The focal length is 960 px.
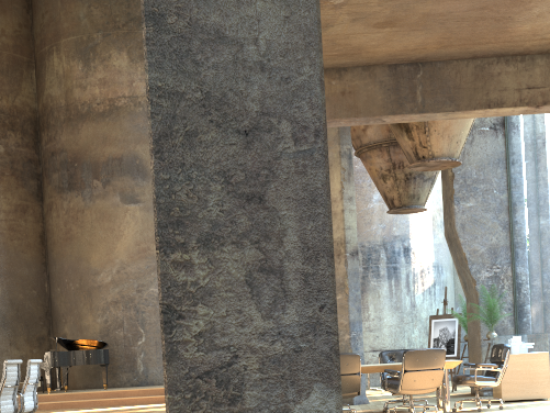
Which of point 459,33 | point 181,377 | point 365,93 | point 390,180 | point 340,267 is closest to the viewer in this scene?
point 181,377

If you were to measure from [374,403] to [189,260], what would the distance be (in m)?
14.0

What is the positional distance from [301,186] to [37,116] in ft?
81.3

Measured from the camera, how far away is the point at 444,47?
994 cm

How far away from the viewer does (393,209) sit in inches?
769

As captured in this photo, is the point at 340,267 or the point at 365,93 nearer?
the point at 365,93

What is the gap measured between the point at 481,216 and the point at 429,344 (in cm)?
380

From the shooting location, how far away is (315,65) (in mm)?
2497

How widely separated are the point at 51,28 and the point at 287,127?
78.6 ft

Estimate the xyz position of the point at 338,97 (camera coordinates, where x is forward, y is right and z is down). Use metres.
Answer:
(10.37, 0.66, -1.11)

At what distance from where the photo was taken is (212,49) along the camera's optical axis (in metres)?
2.52

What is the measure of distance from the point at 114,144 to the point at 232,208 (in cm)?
2218

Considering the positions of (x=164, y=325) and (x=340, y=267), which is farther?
(x=340, y=267)

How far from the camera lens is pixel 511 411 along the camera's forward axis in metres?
12.3

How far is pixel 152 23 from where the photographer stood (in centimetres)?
253

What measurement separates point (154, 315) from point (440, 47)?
15052 millimetres

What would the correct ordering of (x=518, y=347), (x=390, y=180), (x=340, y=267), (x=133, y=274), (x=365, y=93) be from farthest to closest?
(x=518, y=347), (x=133, y=274), (x=390, y=180), (x=340, y=267), (x=365, y=93)

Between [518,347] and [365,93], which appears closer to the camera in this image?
[365,93]

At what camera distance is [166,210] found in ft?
8.08

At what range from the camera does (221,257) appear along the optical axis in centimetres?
244

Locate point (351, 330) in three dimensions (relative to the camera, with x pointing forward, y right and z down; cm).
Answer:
(1601, 128, 205)

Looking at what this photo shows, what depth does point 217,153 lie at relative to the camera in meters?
2.48

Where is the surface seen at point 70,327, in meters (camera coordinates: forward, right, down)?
(24.24, -5.14, 3.04)
